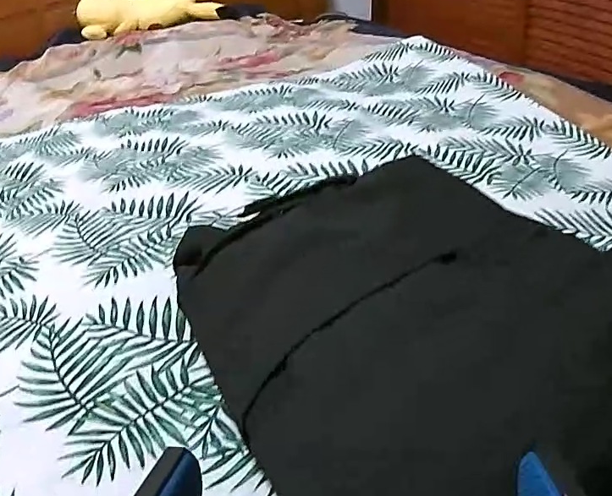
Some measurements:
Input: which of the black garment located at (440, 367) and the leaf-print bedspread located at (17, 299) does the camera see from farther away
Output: Farther: the leaf-print bedspread
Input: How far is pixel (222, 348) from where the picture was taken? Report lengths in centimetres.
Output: 29.5 cm from the camera.
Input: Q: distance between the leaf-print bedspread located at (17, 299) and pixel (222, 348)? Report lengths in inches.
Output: Best guess: 8.6 in.
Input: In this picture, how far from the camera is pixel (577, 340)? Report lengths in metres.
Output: 0.178 m from the camera.
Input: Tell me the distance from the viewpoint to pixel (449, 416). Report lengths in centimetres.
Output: Maybe 18.1 cm.
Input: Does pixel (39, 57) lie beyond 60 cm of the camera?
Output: Yep.
